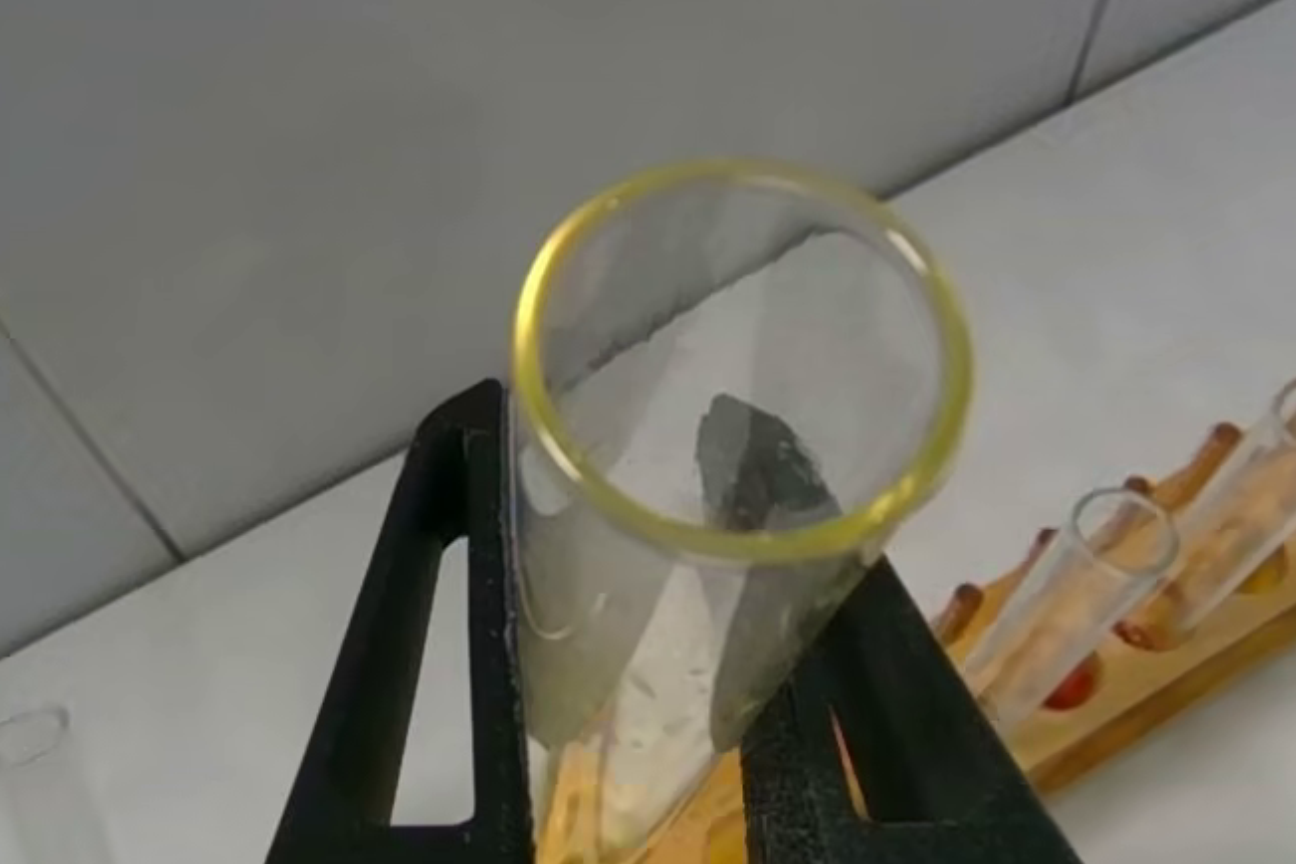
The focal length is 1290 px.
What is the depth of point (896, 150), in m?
0.50
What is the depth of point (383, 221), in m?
0.39
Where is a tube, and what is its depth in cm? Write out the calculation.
Location: (1107, 558)
Edges: (1026, 572), (1101, 638)
Apparent size = √((1101 - 1026)² + (638 - 572)²) = 100 px
Real size ≈ 2.4 cm
Depth = focal length × real size / apparent size = 1290 × 2.4 / 100 = 31.0 cm
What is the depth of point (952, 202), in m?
0.51
